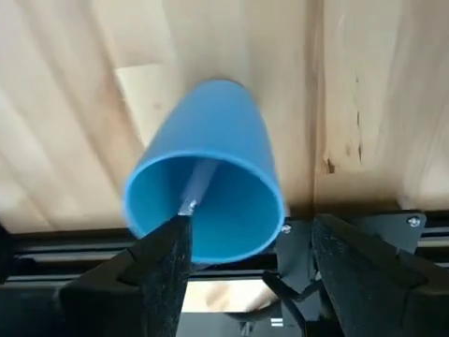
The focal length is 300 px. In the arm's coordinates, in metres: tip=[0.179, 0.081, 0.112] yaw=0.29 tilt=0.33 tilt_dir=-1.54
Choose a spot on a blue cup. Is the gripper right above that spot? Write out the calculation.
Blue cup: pixel (212, 129)
Going straight down, the gripper lands at: (258, 139)
Gap right in the picture ≈ -0.021 m
Gap up in the picture ≈ 0.014 m
Picture right, in the arm's axes = (cos(yaw), sin(yaw)) = (cos(0.29), sin(0.29)) = (0.958, 0.286)
Picture up, in the arm's axes = (-sin(yaw), cos(yaw)) = (-0.286, 0.958)
Move = gap right · picture right + gap up · picture up = -0.021 · (0.958, 0.286) + 0.014 · (-0.286, 0.958) = (-0.024, 0.007) m
Goal = tip + move = (0.179, 0.081) + (-0.024, 0.007) = (0.155, 0.088) m
Length of the move = √((-0.024)² + 0.007²) = 0.025 m
Lined up (within 0.02 m)? 0.025 ≥ 0.02, so no
